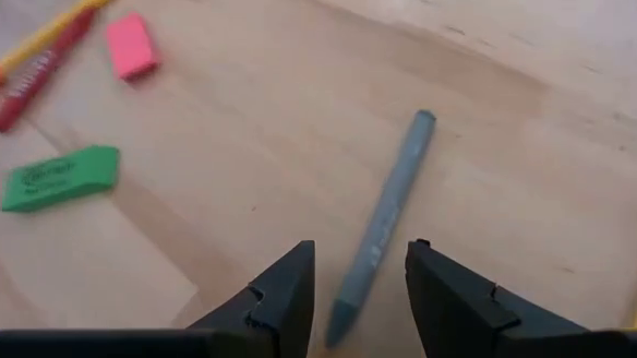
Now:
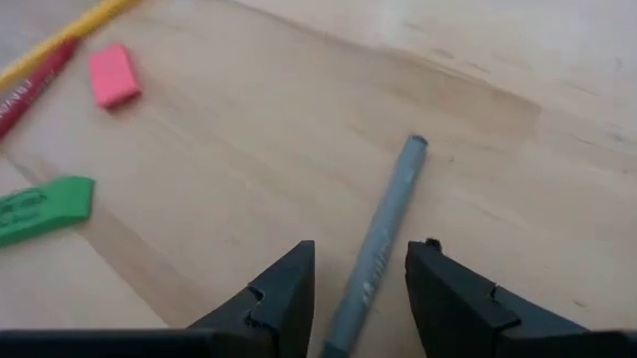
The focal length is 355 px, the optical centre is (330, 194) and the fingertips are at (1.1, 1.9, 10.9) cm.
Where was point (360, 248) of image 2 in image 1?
[370, 215]
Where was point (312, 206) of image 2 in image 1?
[324, 178]
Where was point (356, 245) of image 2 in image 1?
[366, 212]
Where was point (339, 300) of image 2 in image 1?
[349, 263]
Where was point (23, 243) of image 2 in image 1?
[54, 208]
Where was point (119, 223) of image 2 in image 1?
[145, 190]
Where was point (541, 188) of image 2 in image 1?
[542, 164]
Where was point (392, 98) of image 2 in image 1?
[403, 74]
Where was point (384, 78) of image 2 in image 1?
[396, 54]
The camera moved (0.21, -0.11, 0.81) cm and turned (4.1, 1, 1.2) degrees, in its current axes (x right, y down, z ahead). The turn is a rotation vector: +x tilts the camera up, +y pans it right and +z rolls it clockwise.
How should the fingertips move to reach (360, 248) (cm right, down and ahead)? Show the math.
Match in image 1: (370, 215)
Lens distortion: small
Corrected for the turn = (370, 215) rotated by (-4.1, -1, -1.2) degrees = (365, 240)
Shift in y = 240 − 248 = -8 px, too small to triangulate
Depth ≈ 11.3 cm
Right of the camera = (x − centre x) × depth / focal length = (360 − 330) × 11.3 / 355 = 1.0 cm
Down from the camera = (y − centre y) × depth / focal length = (248 − 194) × 11.3 / 355 = 1.7 cm
From the fingertips = (right, down, depth) − fingertips = (1.0, 1.7, 11.3) − (1.1, 1.9, 10.9) = (-0.1, -0.2, 0.4) cm
If I closed now, would that point be between the fingertips? yes
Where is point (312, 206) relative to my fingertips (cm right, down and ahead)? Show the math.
Match in image 1: (324, 178)
Lens distortion: small
Corrected for the turn = (324, 178) rotated by (-4.1, -1, -1.2) degrees = (318, 204)
Shift in x = 318 − 312 = 6 px, too small to triangulate
Depth ≈ 12.3 cm
Right of the camera = (x − centre x) × depth / focal length = (312 − 330) × 12.3 / 355 = -0.6 cm
Down from the camera = (y − centre y) × depth / focal length = (206 − 194) × 12.3 / 355 = 0.4 cm
From the fingertips = (right, down, depth) − fingertips = (-0.6, 0.4, 12.3) − (1.1, 1.9, 10.9) = (-1.7, -1.5, 1.4) cm
If I closed now, would that point be between the fingertips? no
